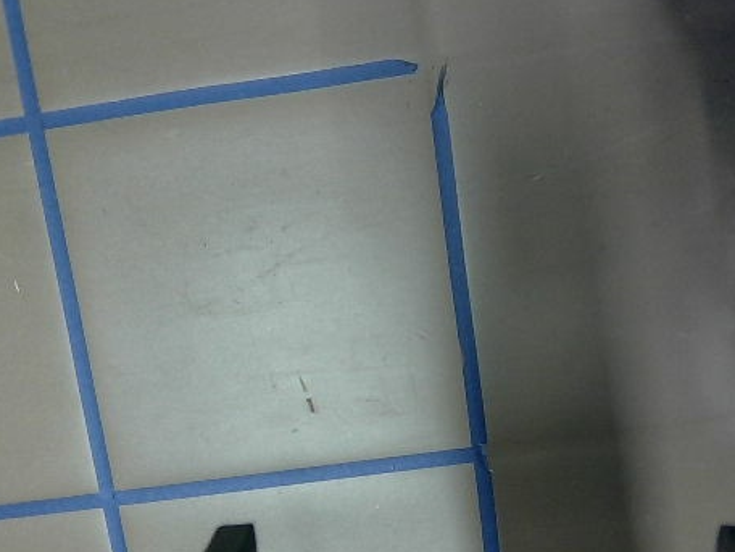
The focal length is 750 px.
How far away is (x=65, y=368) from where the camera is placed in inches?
18.57

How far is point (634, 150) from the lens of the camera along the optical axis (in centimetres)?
42.7

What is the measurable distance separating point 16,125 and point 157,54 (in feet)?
0.31

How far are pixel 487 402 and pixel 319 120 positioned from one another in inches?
7.73

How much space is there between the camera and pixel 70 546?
484 millimetres

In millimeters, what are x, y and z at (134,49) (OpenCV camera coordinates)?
(-135, -131, 447)

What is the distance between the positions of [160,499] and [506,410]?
8.88 inches

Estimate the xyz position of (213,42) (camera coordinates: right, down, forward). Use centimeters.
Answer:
(-8.9, -13.5, 44.3)

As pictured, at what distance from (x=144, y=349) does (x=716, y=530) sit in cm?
37.1

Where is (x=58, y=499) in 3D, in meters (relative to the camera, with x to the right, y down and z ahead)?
(-0.196, 0.142, 0.481)

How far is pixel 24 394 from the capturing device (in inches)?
18.73

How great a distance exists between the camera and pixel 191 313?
1.513ft

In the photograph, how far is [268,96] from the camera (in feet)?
1.45

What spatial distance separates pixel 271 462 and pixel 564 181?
248 millimetres

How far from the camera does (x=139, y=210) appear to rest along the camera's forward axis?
17.99 inches

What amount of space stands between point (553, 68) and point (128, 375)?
31.5 cm

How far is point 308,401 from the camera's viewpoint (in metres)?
0.46

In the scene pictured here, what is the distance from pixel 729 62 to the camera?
1.369ft
